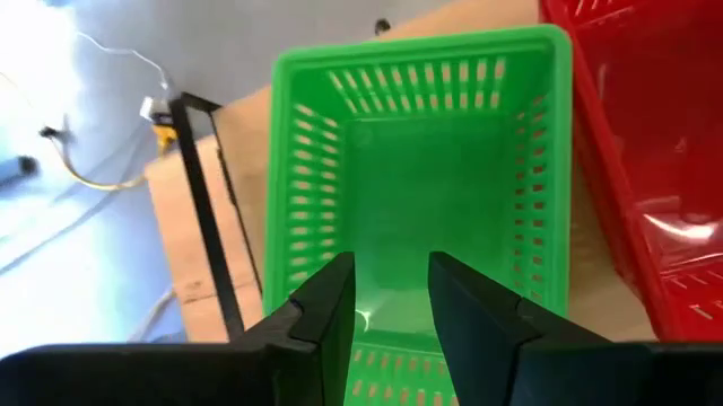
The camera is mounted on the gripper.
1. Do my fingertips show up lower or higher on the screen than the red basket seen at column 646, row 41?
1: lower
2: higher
1
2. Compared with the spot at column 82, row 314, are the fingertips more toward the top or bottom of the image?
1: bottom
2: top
2
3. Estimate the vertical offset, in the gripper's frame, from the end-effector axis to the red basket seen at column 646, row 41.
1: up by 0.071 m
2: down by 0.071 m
1
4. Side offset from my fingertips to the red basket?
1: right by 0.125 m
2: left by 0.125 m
1
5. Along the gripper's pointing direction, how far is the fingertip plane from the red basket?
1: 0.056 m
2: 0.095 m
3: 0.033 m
2
